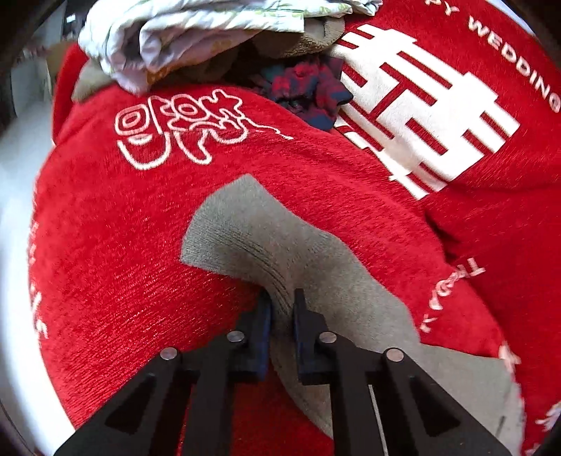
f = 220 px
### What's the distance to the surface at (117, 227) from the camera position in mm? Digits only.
109

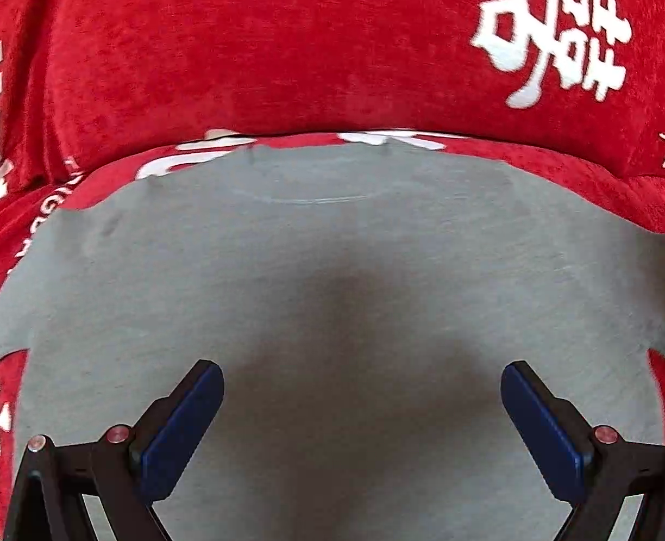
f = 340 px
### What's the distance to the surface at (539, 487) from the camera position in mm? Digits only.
112

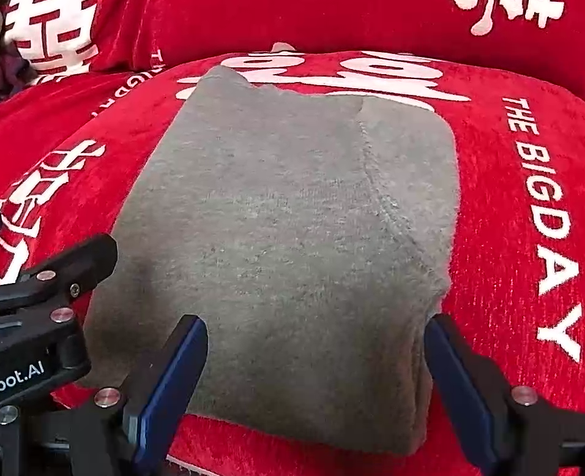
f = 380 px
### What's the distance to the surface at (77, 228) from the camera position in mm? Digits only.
293

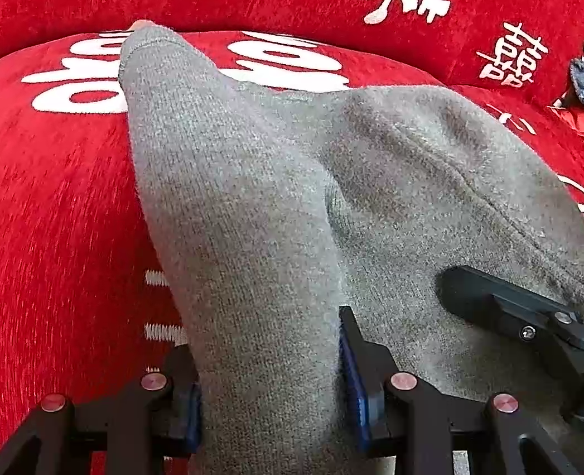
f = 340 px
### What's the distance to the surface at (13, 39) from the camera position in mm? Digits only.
287

